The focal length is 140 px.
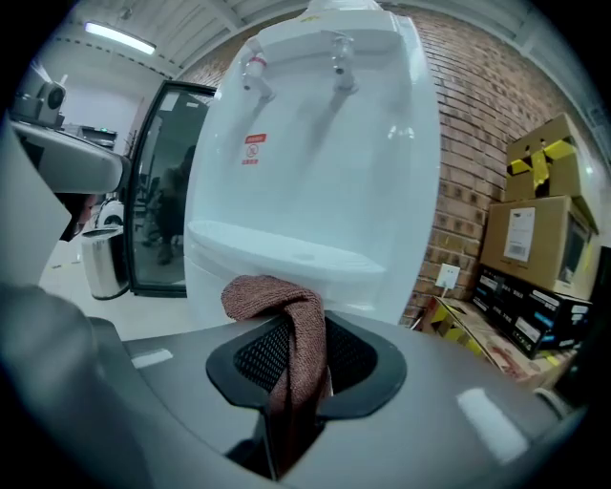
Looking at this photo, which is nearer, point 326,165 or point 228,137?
point 326,165

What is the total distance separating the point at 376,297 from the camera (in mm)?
107

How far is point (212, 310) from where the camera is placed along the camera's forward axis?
0.574ft

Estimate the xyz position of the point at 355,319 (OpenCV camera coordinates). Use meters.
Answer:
(0.031, 0.052, 0.084)

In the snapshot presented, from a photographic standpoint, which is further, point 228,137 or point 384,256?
point 228,137

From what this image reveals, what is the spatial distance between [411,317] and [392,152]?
628 mm

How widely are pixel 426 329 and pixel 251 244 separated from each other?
616mm

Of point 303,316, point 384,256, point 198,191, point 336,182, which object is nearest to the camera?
point 303,316

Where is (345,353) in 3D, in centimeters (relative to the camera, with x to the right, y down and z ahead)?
(2.3, 6.9, 7.3)

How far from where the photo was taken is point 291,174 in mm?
150

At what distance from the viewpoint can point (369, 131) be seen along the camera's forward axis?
119 mm

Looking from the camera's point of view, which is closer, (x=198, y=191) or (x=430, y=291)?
(x=198, y=191)

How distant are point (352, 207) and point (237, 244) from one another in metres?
0.108

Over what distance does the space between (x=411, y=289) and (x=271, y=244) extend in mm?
128

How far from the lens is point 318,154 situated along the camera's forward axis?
139mm

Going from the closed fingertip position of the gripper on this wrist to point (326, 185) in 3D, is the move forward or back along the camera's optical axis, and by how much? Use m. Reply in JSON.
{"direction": "forward", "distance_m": 0.032}

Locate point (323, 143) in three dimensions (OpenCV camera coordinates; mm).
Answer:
(17, -102, 136)

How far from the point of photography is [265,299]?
0.092m

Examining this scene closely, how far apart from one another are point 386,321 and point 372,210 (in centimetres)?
9.9

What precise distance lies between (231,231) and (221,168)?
0.104 metres

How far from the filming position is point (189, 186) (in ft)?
0.560

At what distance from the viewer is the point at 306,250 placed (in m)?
0.131

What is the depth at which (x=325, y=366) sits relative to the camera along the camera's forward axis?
8.7 centimetres

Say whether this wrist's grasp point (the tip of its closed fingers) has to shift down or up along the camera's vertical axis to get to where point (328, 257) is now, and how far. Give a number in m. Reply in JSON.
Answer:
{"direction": "up", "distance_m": 0.038}

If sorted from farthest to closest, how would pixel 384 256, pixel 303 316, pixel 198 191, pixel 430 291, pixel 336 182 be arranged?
pixel 430 291 > pixel 198 191 > pixel 336 182 > pixel 384 256 > pixel 303 316

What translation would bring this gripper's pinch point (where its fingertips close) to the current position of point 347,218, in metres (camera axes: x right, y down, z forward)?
(0.045, -0.074, 0.028)

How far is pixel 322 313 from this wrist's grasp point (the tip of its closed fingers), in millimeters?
24
